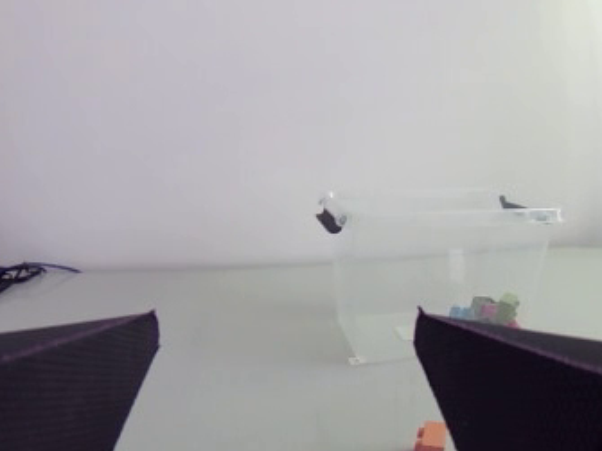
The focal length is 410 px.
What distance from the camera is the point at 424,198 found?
57.1 cm

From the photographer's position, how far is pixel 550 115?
85.6 centimetres

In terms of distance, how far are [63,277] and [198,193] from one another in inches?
12.98

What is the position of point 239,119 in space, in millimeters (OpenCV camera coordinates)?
(-117, -204, 759)

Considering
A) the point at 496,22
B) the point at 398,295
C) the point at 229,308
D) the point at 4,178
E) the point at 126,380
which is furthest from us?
the point at 496,22

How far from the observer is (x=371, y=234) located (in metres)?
0.41

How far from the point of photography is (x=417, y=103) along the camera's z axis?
80.2cm

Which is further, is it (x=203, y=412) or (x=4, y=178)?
(x=4, y=178)

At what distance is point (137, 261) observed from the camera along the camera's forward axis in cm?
78.7

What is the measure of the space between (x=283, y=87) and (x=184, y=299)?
435 millimetres

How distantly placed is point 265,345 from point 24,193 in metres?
0.62

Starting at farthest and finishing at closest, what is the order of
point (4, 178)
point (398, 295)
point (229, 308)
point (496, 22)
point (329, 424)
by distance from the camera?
point (496, 22) > point (4, 178) > point (229, 308) > point (398, 295) > point (329, 424)

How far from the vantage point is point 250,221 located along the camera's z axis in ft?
2.64

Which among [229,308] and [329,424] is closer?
[329,424]

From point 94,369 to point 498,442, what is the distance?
81 mm

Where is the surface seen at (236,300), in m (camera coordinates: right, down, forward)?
(-0.104, 0.122, 0.643)

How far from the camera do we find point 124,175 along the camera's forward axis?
74.8cm

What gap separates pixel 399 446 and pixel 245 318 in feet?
1.05

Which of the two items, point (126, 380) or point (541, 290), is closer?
point (126, 380)

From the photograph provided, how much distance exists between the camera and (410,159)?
825 mm

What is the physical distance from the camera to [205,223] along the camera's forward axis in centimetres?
79.2

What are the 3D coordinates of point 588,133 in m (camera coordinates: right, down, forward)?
(0.784, -0.243, 0.887)

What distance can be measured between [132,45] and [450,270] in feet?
2.26
